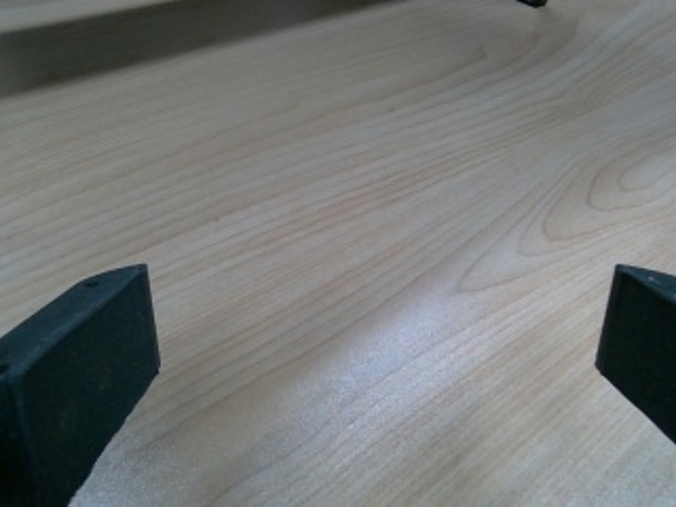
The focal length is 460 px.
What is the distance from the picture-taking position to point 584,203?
20.4cm

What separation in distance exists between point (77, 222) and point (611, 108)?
28.4 cm

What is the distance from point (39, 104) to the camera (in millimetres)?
234

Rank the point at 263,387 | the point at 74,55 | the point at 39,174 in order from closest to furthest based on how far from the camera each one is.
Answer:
the point at 263,387
the point at 39,174
the point at 74,55

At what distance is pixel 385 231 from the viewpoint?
185mm

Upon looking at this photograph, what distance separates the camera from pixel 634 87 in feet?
0.938

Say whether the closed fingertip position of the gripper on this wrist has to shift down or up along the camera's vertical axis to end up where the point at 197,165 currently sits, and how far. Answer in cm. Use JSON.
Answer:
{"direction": "up", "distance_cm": 4.7}

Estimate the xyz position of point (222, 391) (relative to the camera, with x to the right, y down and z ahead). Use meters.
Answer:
(-0.034, 0.041, 0.135)

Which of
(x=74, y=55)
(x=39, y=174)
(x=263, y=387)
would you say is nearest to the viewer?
(x=263, y=387)

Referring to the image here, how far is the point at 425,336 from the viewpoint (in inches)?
6.08

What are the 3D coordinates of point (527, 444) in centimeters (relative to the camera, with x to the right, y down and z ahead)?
(5.5, 5.5, 13.3)

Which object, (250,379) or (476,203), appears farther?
(476,203)

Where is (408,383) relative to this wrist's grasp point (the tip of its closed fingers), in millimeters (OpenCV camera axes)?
(15, 33, 29)

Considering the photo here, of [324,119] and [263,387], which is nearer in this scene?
[263,387]

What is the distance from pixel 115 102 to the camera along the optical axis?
0.786ft

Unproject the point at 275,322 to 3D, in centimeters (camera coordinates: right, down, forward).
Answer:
(-2.1, 2.3, 15.2)

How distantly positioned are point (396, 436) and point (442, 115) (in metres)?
0.178

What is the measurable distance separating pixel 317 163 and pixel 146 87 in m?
0.116

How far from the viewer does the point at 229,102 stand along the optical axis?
24.7cm

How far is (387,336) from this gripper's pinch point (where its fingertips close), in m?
0.045

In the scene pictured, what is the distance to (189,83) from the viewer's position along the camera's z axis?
0.258 m

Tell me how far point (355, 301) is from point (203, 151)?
0.109 m

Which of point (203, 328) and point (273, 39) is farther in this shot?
point (273, 39)

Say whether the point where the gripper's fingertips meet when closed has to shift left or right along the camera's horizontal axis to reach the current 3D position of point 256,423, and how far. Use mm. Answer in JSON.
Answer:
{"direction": "left", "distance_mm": 30}

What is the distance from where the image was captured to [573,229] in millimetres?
193

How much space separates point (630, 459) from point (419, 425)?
0.200ft

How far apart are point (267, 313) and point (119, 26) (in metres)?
0.263
